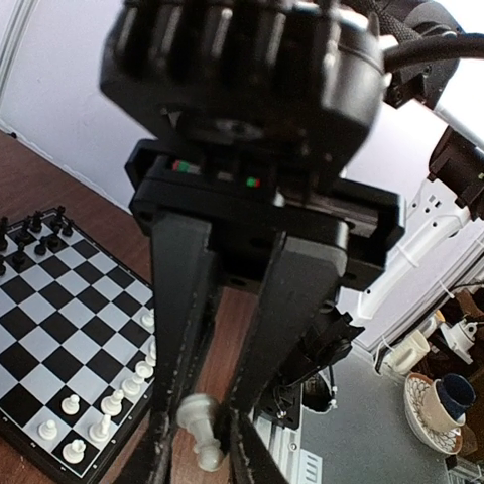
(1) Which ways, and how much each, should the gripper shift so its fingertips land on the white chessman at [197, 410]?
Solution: left 0.2cm, up 0.1cm and forward 0.6cm
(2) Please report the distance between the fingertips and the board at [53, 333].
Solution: approx. 27.6cm
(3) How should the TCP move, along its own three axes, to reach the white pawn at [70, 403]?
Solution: left 11.7cm, down 14.8cm and forward 12.5cm
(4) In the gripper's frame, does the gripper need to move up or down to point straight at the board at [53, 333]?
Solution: down
